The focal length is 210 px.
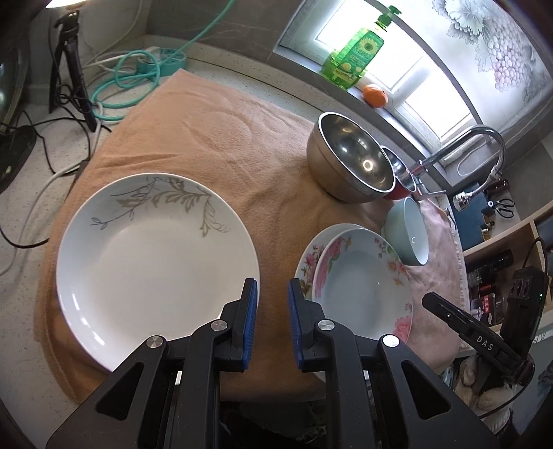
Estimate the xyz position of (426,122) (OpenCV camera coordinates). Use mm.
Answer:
(601, -419, 592)

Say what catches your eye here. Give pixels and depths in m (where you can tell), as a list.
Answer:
- white leaf-patterned plate (155,255): 0.171 m
- stacked flowered plates (363,280): 0.253 m
- tripod (69,65)
- orange towel (207,137): 0.247 m
- teal hose (138,72)

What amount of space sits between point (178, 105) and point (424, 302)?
1.363 feet

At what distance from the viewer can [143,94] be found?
0.28 meters

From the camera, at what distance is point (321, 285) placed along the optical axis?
0.649 feet

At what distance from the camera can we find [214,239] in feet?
0.65

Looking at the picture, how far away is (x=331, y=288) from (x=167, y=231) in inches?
7.29

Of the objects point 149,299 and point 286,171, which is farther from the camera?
point 286,171

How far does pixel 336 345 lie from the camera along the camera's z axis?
0.06 meters

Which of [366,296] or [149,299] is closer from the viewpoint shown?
[149,299]

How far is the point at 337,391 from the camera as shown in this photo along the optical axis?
0.146 feet

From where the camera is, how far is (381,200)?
14.11 inches

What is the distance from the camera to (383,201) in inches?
14.16

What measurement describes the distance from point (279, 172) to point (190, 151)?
0.12 metres

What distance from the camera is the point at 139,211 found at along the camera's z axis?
0.17m

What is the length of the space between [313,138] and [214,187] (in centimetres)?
13.6

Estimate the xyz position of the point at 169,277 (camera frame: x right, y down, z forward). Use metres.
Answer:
(-0.092, 0.042, 0.170)

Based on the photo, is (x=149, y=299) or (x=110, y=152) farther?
(x=110, y=152)
